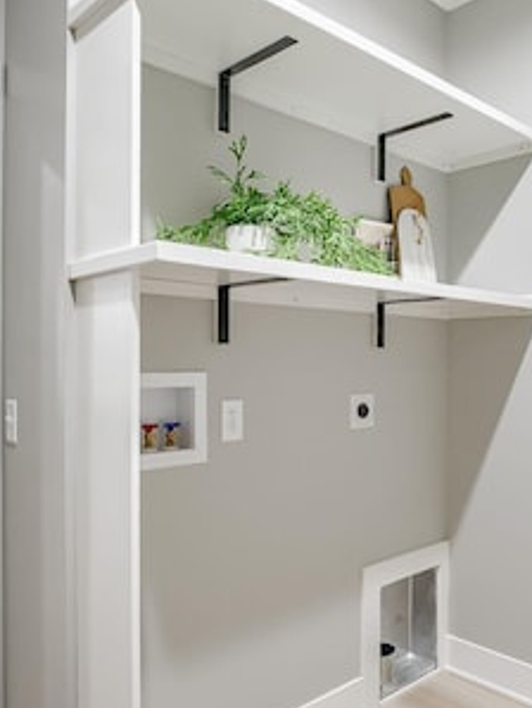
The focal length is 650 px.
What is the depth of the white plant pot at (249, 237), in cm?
161.2
